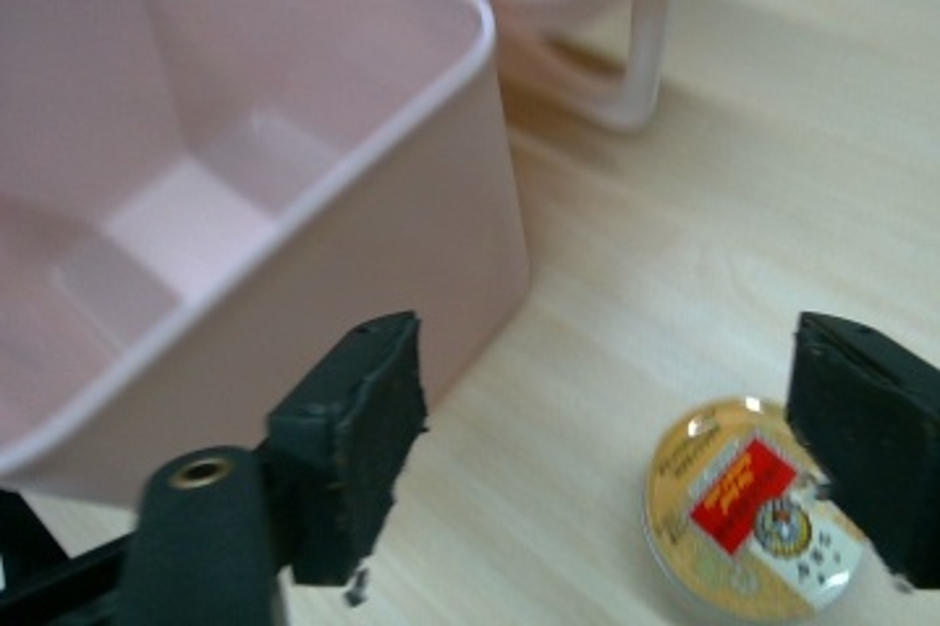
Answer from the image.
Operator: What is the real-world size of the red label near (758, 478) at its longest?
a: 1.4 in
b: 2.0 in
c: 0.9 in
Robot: a
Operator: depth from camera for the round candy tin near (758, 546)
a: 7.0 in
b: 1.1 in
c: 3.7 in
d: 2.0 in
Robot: a
